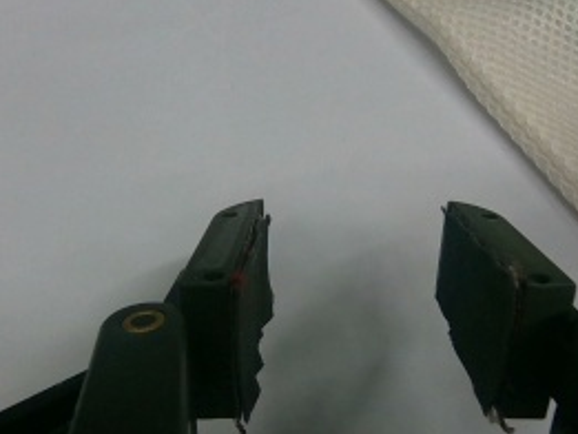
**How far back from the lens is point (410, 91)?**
Approx. 17.2 cm

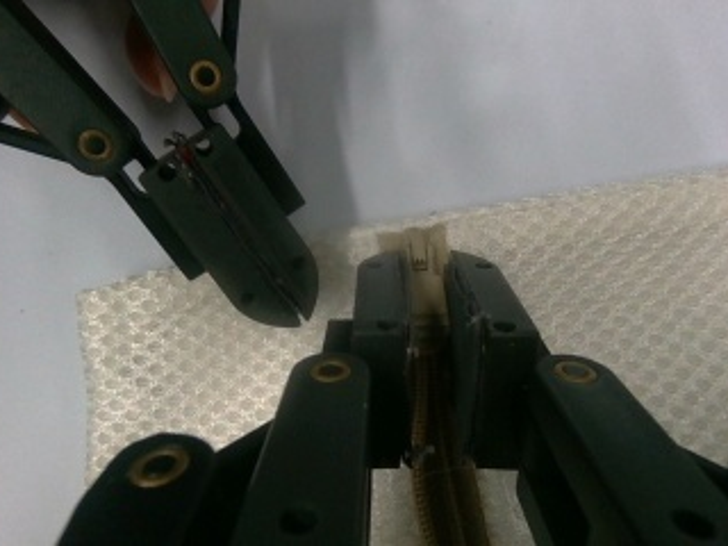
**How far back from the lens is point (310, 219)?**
Approx. 12.9 cm

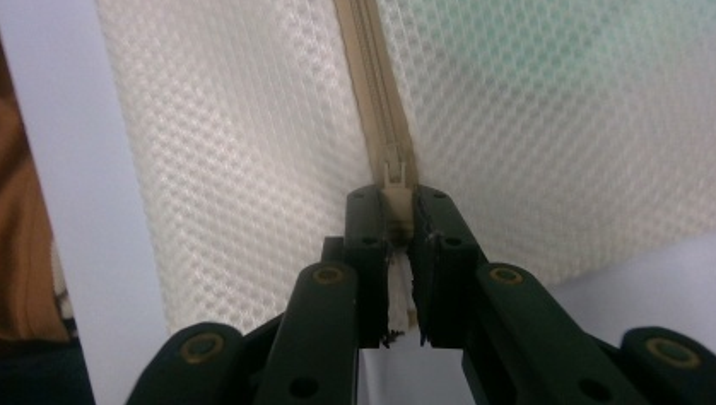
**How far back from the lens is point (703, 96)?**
Approx. 12.1 cm

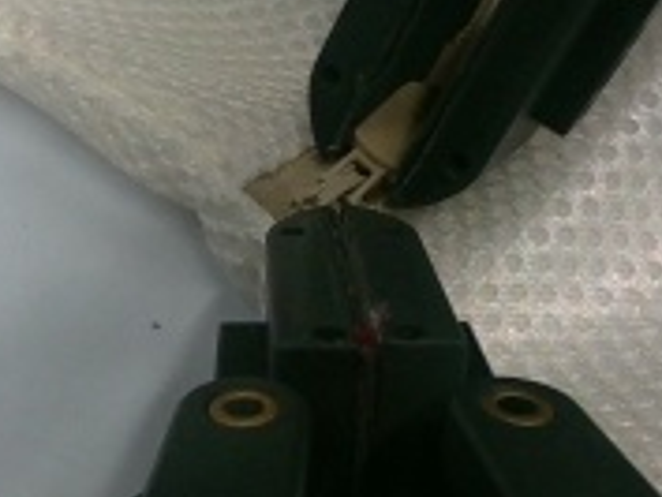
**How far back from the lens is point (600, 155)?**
Approx. 13.1 cm

